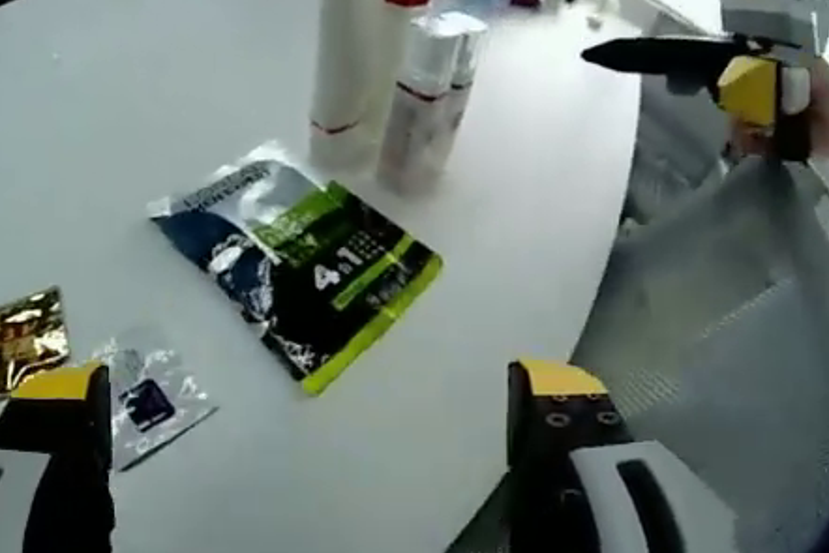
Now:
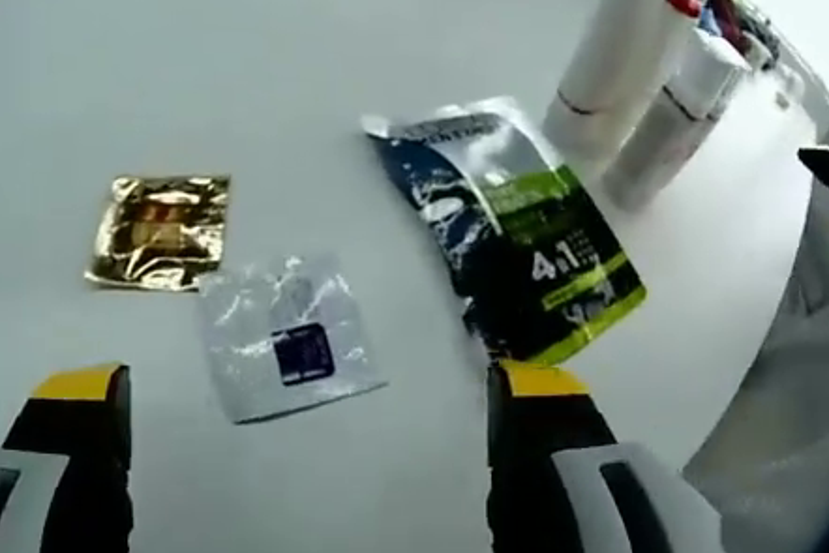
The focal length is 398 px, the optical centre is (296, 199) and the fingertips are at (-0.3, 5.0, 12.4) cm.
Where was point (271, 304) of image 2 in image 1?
[111, 376]
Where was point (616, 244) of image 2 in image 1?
[399, 230]
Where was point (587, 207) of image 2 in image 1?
[362, 210]
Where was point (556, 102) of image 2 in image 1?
[314, 130]
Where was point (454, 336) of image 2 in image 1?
[260, 355]
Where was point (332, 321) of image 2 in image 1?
[160, 374]
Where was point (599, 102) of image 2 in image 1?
[352, 114]
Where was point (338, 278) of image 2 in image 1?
[159, 339]
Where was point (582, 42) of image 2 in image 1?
[317, 68]
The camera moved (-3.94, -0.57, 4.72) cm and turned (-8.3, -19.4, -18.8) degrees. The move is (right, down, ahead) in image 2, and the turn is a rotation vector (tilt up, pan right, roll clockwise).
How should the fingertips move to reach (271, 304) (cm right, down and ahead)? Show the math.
Match in image 1: (111, 376)
Lens distortion: too large to triangulate
Estimated depth ≈ 16.1 cm
Right of the camera ≈ -1.0 cm
Down from the camera ≈ 4.4 cm
From the fingertips = (right, down, depth) - fingertips = (-1.0, 4.4, 16.1) - (-0.3, 5.0, 12.4) = (-0.7, -0.6, 3.7) cm
Between the fingers? no
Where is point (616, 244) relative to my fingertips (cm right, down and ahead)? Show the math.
Match in image 1: (399, 230)
Lens distortion: too large to triangulate
Estimated depth ≈ 16.9 cm
Right of the camera ≈ 17.9 cm
Down from the camera ≈ 2.6 cm
From the fingertips = (right, down, depth) - fingertips = (17.9, 2.6, 16.9) - (-0.3, 5.0, 12.4) = (18.2, -2.4, 4.5) cm
Between the fingers? no
